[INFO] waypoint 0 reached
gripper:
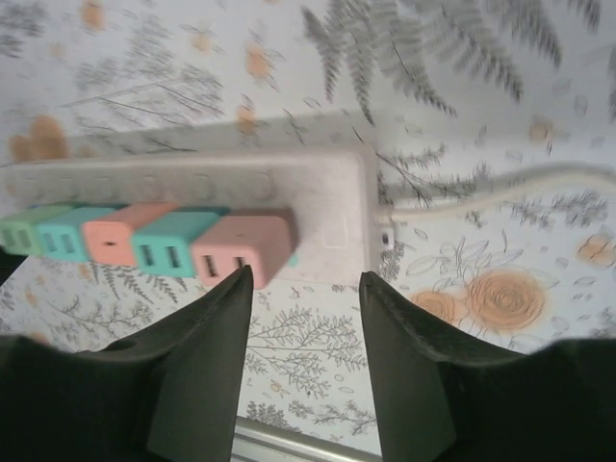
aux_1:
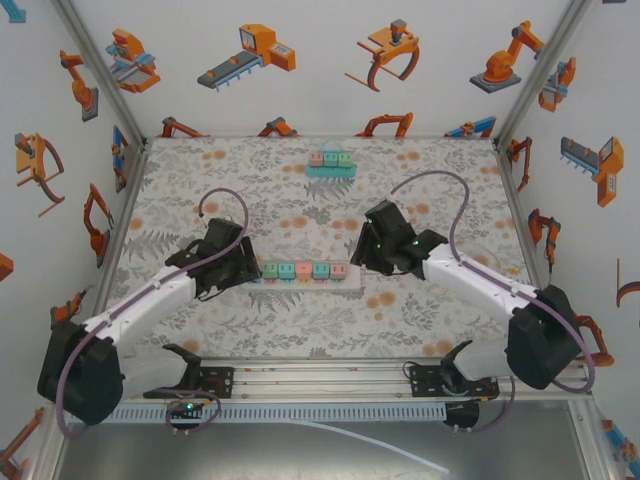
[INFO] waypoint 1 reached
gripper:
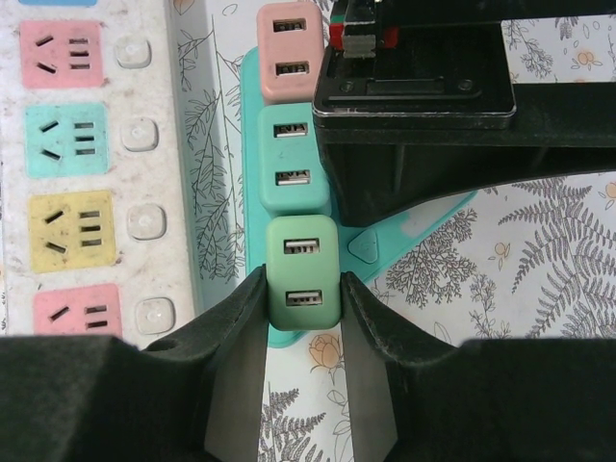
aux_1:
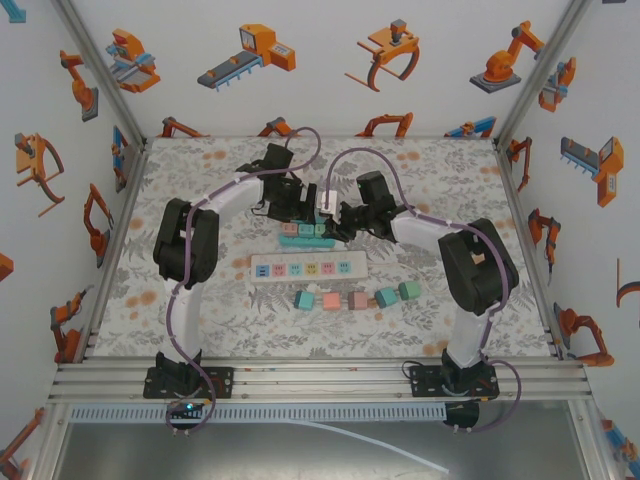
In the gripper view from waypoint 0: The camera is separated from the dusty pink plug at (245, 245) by 7 inches.
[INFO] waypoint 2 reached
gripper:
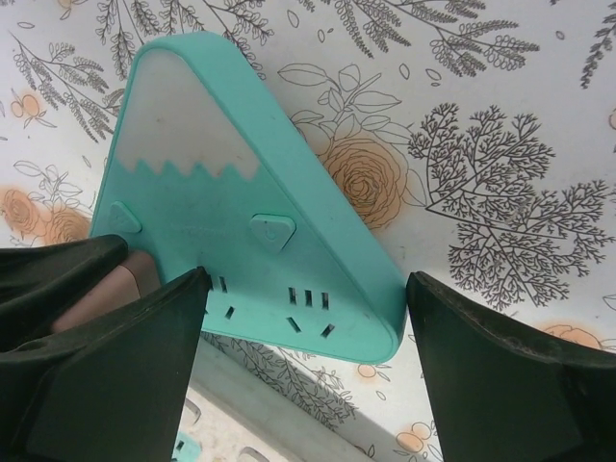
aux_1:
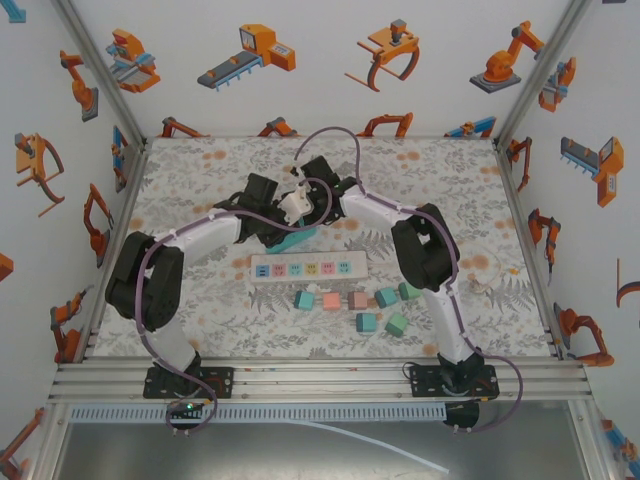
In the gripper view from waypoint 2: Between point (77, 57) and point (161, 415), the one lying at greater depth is point (77, 57).
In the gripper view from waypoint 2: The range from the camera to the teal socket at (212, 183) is 5 inches.
